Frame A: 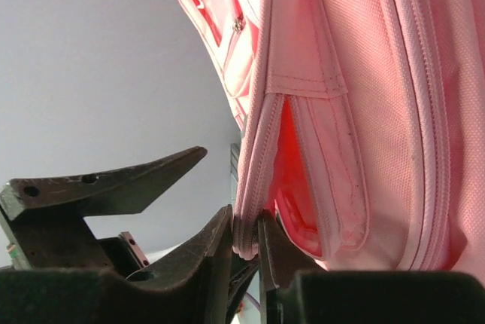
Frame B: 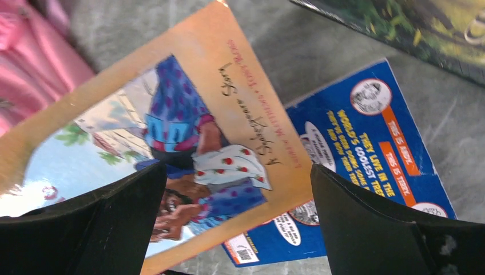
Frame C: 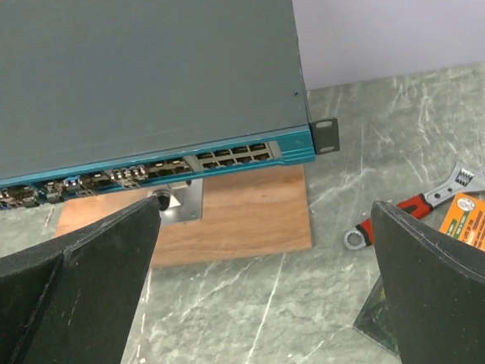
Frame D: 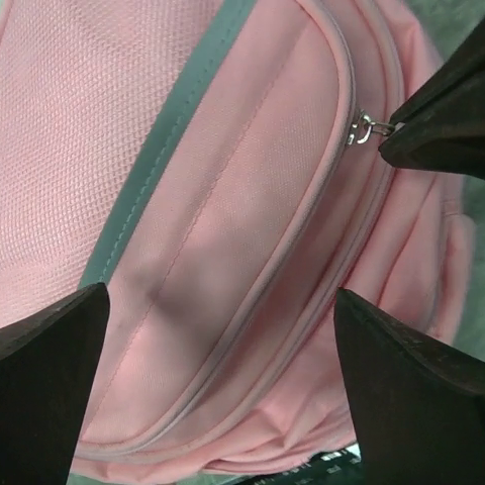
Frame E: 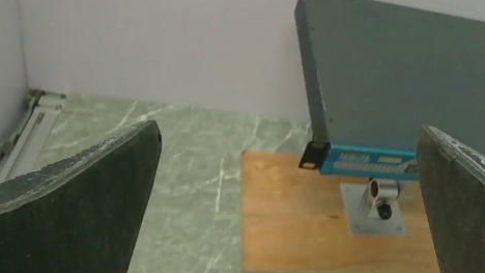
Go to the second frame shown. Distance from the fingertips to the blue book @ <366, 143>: 9 centimeters.
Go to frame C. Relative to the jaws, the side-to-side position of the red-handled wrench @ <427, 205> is 22 centimeters to the right.
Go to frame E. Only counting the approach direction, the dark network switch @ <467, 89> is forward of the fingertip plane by 26 centimeters.
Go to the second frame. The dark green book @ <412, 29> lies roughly 14 centimeters from the fingertips.
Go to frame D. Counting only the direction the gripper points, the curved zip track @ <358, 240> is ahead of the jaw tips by 4 centimeters.
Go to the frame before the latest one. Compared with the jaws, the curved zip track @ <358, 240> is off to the right.
